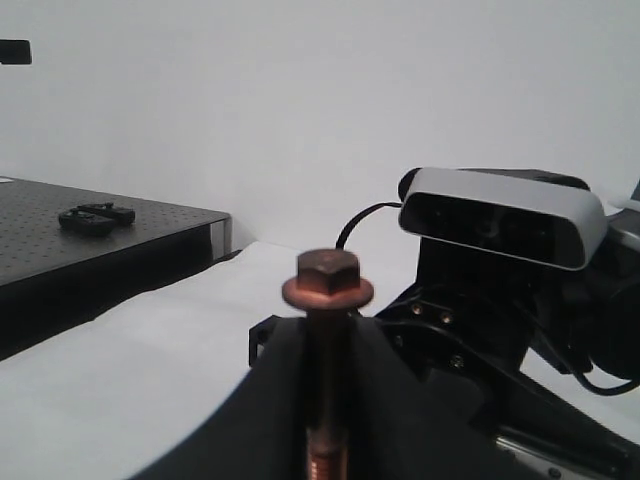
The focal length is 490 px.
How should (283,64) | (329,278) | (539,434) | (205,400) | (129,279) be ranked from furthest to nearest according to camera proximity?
1. (283,64)
2. (129,279)
3. (205,400)
4. (539,434)
5. (329,278)

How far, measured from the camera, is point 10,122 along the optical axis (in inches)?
43.35

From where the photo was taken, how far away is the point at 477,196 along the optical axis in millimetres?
185

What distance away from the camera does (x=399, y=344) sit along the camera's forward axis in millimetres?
198

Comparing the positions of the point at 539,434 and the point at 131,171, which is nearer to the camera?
the point at 539,434

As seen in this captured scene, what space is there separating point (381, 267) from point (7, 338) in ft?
1.715

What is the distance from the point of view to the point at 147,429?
400 mm

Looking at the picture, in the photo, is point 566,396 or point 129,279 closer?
point 566,396

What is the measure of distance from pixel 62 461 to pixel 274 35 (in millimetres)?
660

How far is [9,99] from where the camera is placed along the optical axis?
108.5 cm

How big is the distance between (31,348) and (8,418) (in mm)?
121

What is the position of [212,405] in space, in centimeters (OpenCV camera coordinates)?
(-9.5, 16.3, 43.5)

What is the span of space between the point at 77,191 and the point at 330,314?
3.431 ft

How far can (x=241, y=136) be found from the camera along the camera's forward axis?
87.3 cm

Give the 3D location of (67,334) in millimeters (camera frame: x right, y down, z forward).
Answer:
(-276, 126, 543)

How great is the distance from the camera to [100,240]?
0.704m

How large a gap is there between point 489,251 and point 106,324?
1.646 ft

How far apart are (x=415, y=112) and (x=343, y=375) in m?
0.683

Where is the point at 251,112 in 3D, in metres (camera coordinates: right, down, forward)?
(-0.119, -0.184, 0.854)

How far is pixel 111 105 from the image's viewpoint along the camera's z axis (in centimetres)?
97.2

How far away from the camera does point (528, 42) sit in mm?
673

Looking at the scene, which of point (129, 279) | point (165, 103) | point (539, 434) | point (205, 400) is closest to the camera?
point (539, 434)

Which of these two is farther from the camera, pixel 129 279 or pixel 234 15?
pixel 234 15
